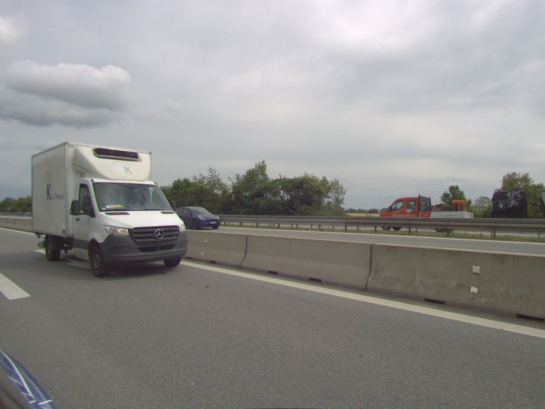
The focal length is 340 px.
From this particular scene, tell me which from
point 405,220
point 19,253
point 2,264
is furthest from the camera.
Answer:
point 405,220

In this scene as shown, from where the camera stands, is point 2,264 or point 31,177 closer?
point 2,264

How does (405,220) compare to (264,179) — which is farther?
(264,179)

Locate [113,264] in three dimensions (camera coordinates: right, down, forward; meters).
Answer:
(-4.23, 1.56, 9.30)

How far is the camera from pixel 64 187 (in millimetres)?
9716

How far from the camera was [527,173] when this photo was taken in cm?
5801

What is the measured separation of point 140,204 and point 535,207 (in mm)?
31809

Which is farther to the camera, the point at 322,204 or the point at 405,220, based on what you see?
the point at 322,204

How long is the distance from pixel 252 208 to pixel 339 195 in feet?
55.6

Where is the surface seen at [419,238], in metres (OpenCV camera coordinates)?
(6.95, 1.56, 15.75)

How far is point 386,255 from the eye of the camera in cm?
586

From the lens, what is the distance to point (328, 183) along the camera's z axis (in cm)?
6445

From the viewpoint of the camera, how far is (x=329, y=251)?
22.1 feet

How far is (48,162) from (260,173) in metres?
62.5

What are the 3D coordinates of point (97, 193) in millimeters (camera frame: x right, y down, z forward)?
(-5298, -329, 10552)

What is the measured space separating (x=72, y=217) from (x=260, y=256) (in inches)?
191

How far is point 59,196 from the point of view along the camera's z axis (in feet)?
31.8

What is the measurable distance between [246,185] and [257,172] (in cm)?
441

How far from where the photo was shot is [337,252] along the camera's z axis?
260 inches

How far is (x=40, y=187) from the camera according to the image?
10315 mm

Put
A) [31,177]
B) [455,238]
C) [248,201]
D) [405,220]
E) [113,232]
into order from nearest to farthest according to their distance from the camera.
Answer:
[113,232] → [31,177] → [455,238] → [405,220] → [248,201]

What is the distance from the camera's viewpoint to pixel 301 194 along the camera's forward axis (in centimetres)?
5933

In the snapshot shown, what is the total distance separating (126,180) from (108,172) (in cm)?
110
